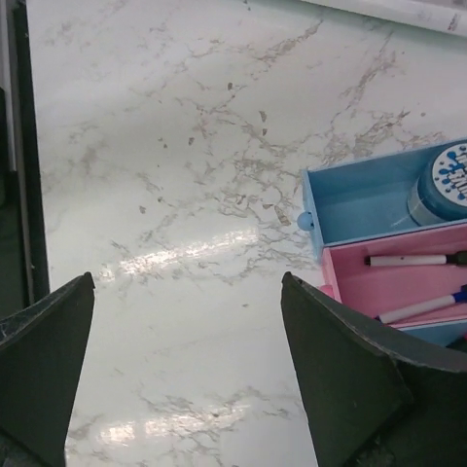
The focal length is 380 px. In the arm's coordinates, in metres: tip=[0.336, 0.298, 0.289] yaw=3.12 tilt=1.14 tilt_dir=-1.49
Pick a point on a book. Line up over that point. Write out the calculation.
Book: pixel (452, 17)
Where the gripper would land: (246, 318)
Error right in the image ~ 0.228 m
Error up in the image ~ 0.291 m
Image right, in the arm's axes = (cos(yaw), sin(yaw)) = (cos(3.12), sin(3.12)) = (-1.000, 0.022)
Image up, in the arm's axes = (-sin(yaw), cos(yaw)) = (-0.022, -1.000)
Move = error right * image right + error up * image up = 0.228 * (-1.000, 0.022) + 0.291 * (-0.022, -1.000) = (-0.234, -0.286) m
Target = tip + move = (0.336, 0.298) + (-0.234, -0.286) = (0.102, 0.012) m
Distance to move = sqrt((-0.234)**2 + (-0.286)**2) = 0.370 m
Lined up to begin with (within 0.02 m)? 0.370 >= 0.02, so no
